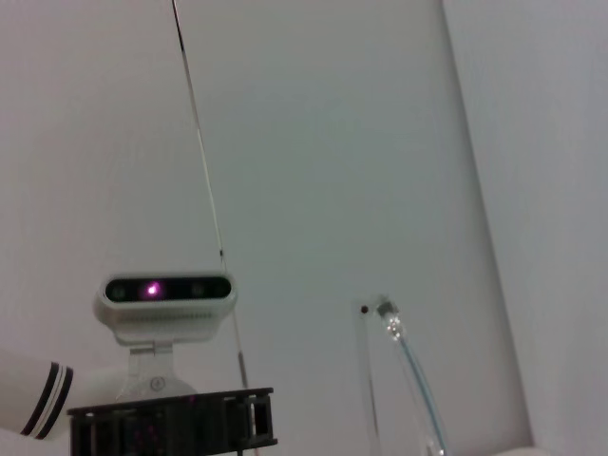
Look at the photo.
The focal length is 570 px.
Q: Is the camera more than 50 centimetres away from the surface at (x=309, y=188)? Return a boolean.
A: true
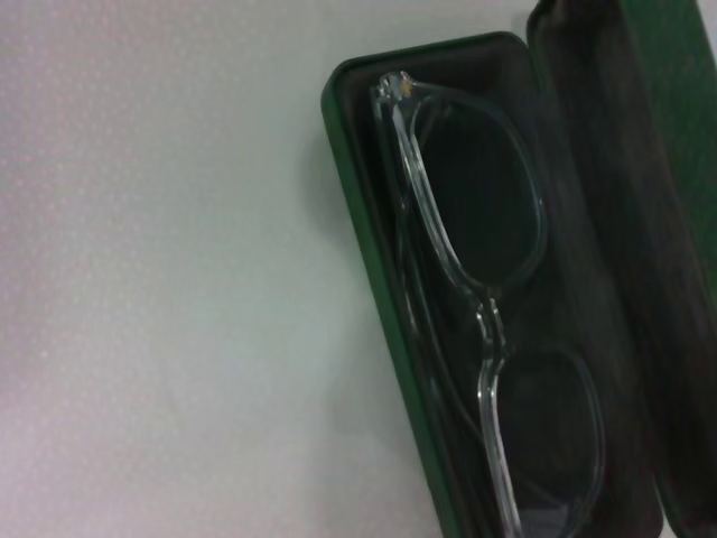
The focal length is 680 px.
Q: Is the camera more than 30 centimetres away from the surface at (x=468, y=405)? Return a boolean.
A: false
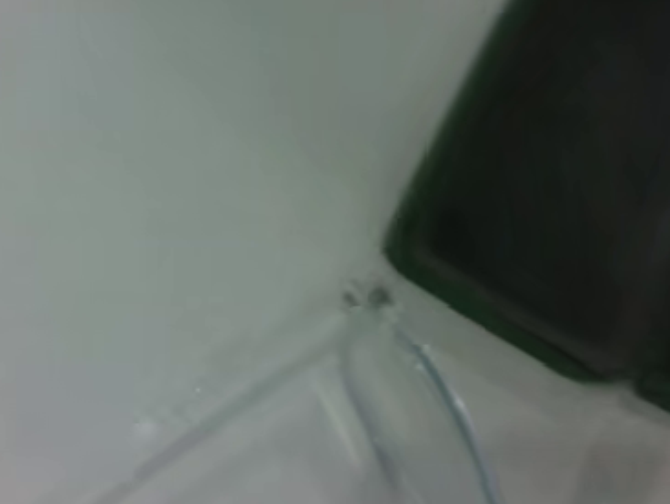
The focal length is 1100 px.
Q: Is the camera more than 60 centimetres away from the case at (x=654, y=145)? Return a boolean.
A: false
